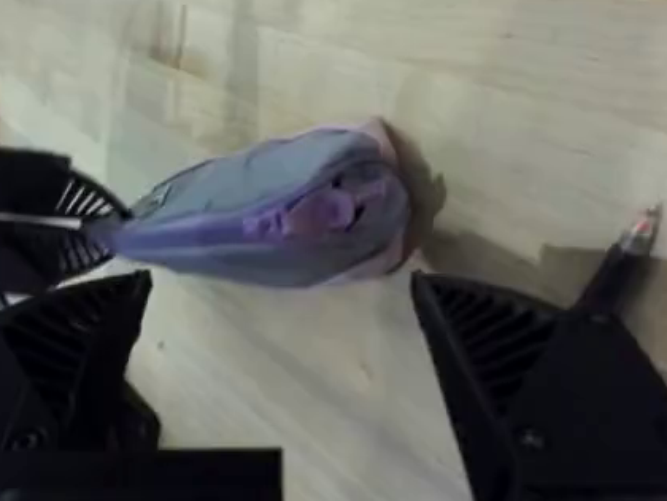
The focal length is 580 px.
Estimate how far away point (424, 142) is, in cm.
29.3
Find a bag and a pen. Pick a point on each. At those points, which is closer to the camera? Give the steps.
Bag: at (269, 215), depth: about 24.9 cm
Pen: at (628, 248), depth: about 22.5 cm
Comparison: 22.5 < 24.9
Closer: pen
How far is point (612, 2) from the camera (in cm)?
22.8
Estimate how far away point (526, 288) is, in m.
0.262
